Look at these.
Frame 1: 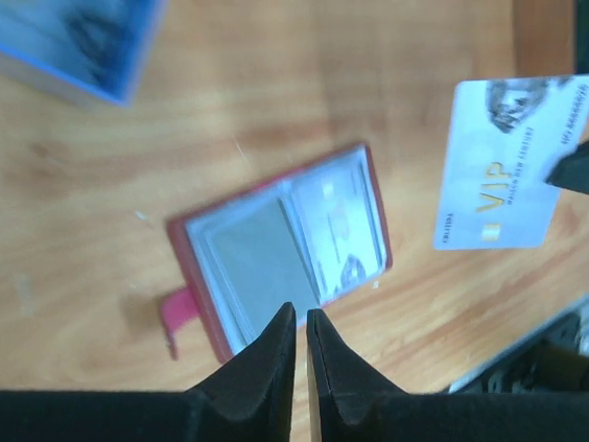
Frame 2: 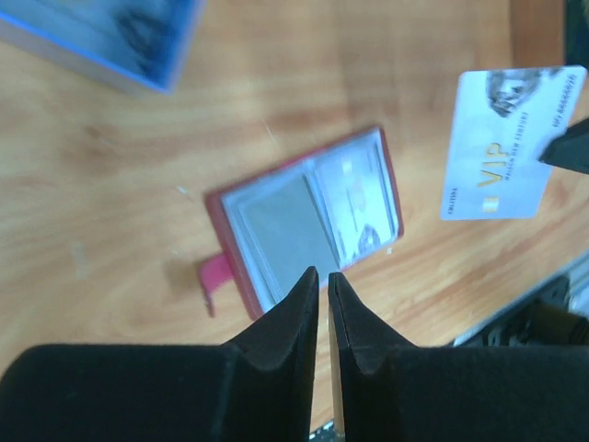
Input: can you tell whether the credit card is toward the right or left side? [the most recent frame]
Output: right
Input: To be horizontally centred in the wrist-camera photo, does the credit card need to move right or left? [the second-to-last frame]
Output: left
